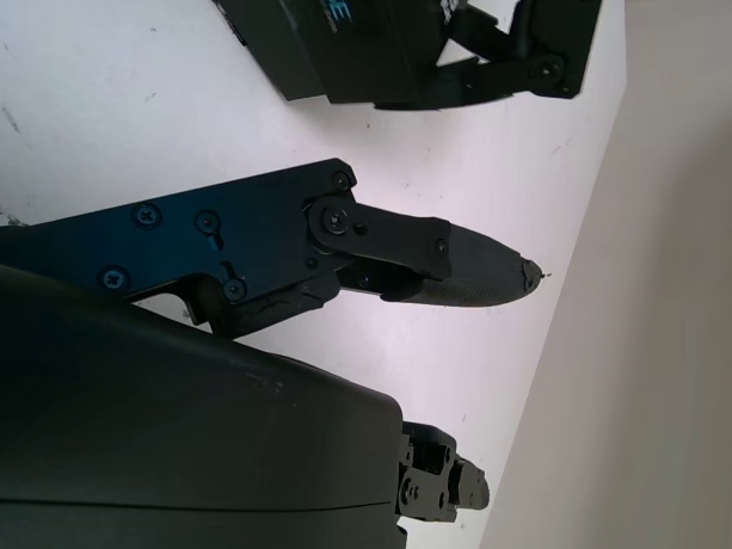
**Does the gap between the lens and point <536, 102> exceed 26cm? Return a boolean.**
True

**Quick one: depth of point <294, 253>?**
Approximately 8.3cm.

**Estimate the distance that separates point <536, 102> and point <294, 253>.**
Approximately 49.6cm.

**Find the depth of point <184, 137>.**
Approximately 18.1cm.

